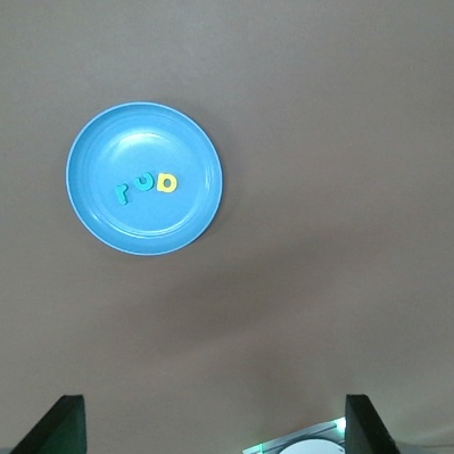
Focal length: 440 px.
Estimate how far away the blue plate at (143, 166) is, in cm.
55.9
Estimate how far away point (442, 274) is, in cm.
66.1
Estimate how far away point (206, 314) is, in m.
0.648
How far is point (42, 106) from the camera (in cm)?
55.5
